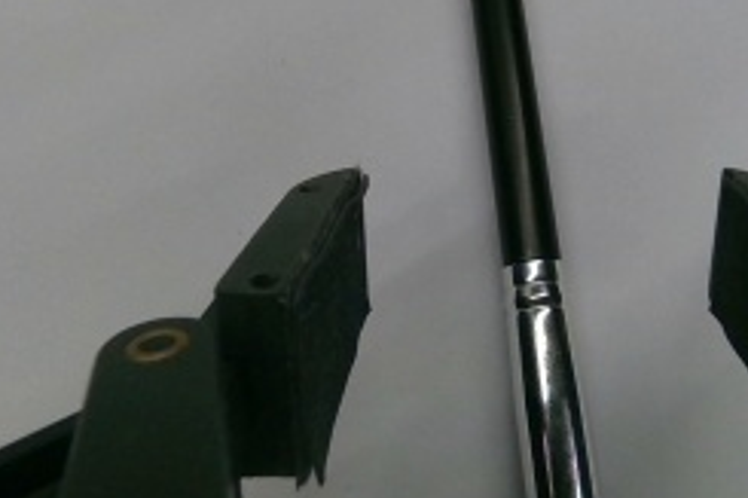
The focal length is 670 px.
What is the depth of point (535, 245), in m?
0.13
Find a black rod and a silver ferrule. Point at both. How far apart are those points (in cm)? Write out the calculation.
Black rod: pixel (520, 187), depth ~ 13.8 cm
Silver ferrule: pixel (548, 407), depth ~ 12.5 cm
Difference across the image ~ 4.1 cm
Depth difference = 13.8 - 12.5 = 1.3 cm
Straight-line distance = sqrt(difference across the image**2 + depth difference**2) = sqrt(4.1**2 + 1.3**2) = 4.3 cm
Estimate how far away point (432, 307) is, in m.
0.14
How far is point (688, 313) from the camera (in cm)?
13.7
